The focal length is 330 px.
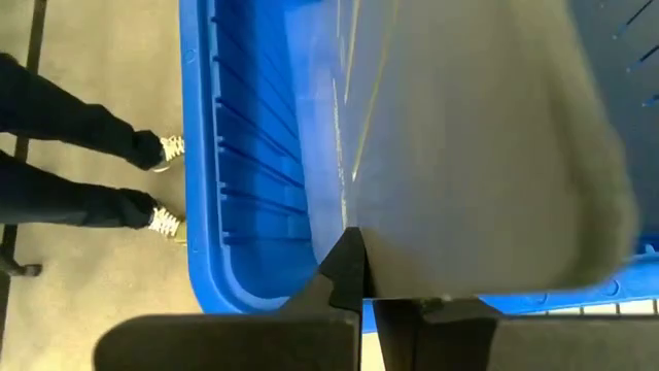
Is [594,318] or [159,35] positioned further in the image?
[159,35]

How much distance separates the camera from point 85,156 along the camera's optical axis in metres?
1.330

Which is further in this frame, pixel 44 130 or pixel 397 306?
pixel 44 130

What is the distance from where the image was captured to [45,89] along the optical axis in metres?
0.761

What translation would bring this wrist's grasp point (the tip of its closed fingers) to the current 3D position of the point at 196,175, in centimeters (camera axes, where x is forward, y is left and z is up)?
(8.2, 9.1, 2.4)

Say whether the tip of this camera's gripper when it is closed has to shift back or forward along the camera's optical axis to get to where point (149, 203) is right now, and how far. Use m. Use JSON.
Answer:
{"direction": "forward", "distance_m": 0.998}

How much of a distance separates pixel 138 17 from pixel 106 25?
0.155 metres

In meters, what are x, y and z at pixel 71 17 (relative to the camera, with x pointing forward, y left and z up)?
(1.438, 1.158, 0.737)

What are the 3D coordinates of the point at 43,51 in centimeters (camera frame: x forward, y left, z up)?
(143.7, 127.9, 58.8)

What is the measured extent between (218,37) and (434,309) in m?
0.218

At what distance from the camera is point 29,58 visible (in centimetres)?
144.7

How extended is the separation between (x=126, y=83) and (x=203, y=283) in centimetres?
147.5

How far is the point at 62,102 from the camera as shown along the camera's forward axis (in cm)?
80.5

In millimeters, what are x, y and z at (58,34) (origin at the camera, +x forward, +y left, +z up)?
(1436, 1215, 660)

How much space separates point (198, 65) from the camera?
0.202 meters

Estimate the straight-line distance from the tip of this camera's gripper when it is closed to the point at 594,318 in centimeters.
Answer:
7.6

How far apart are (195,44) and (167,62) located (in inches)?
52.08

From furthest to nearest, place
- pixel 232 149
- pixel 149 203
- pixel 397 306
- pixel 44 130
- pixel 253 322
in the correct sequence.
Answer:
pixel 149 203
pixel 44 130
pixel 232 149
pixel 397 306
pixel 253 322

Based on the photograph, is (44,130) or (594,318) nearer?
(594,318)

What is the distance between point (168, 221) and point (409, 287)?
4.037 feet

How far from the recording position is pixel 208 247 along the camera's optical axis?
181 mm

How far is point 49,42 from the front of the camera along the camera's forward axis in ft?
4.717

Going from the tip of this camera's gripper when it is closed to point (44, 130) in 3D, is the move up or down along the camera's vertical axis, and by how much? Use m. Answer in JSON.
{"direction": "up", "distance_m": 0.150}

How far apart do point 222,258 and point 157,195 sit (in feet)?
3.999

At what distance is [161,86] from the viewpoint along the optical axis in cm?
130.8

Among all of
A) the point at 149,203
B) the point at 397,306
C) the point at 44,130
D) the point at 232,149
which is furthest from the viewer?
the point at 149,203

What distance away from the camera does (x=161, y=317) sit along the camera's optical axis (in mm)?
35
